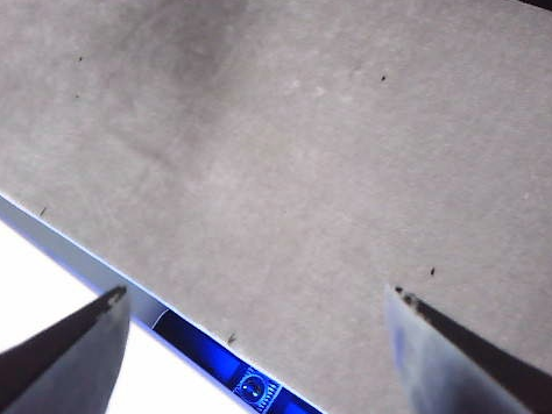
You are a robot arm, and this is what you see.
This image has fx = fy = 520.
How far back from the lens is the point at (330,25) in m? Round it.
Seen from the camera, the point at (330,25) lies at a depth of 0.47 meters.

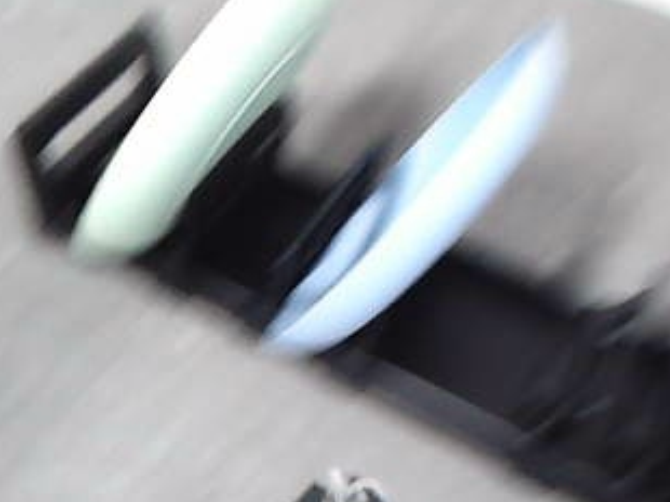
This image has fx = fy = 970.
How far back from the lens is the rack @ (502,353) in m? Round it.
Seen from the camera, the rack @ (502,353) lies at a depth of 0.53 meters.

